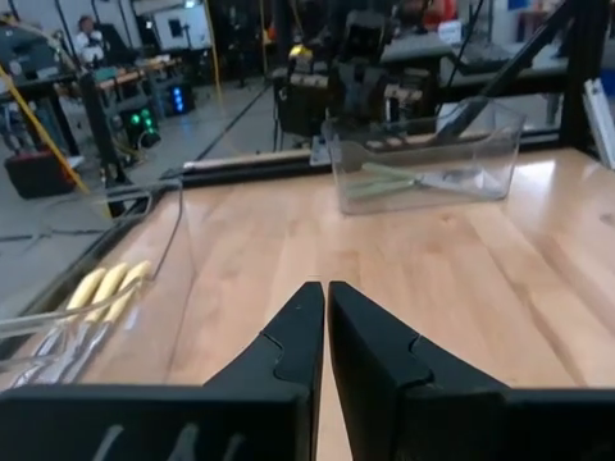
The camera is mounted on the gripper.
- Estimate how far from the lens the spot at pixel (351, 165) is.
(1) 0.56m
(2) 0.27m
- (1)
- Which is at a greater distance from the camera, the spot at pixel (46, 44) or the spot at pixel (401, 268)?
(1) the spot at pixel (46, 44)
(2) the spot at pixel (401, 268)
- (1)
- Which of these is closer to the viewer: the spot at pixel (95, 284) or the spot at pixel (30, 37)?
(1) the spot at pixel (30, 37)
(2) the spot at pixel (95, 284)
- (2)
